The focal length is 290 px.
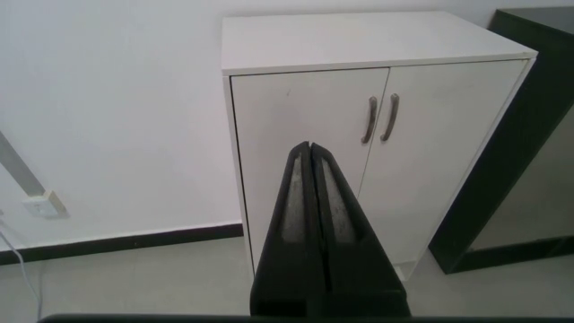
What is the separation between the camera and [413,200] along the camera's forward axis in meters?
0.691

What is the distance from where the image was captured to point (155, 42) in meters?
0.635

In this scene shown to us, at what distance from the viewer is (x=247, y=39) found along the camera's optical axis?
1.619 ft

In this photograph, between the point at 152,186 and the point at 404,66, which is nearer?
the point at 404,66

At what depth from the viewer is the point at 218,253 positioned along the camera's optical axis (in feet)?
3.452

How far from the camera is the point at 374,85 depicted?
18.29 inches

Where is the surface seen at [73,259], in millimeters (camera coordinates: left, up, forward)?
(744, -333, 1028)

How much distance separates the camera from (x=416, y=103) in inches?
19.85

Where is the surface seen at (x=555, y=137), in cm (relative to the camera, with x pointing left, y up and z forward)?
(-57.8, 5.8, 62.8)

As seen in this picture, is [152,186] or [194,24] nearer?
[194,24]

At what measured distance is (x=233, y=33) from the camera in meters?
0.521

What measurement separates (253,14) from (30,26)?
0.439 metres

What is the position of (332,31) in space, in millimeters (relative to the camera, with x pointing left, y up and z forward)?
(-84, 242, 536)

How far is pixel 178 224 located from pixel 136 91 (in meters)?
0.507

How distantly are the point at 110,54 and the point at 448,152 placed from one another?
745mm

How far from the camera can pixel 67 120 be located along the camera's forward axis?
0.717 m

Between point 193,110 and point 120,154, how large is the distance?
248mm

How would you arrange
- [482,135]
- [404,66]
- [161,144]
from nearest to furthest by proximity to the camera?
[404,66] < [482,135] < [161,144]

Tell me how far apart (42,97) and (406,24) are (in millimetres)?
812

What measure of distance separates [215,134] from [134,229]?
0.491 meters

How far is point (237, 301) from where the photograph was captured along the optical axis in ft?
3.100

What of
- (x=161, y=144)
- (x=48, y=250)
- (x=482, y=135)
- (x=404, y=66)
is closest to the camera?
(x=404, y=66)

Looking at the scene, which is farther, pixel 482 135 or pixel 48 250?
pixel 48 250
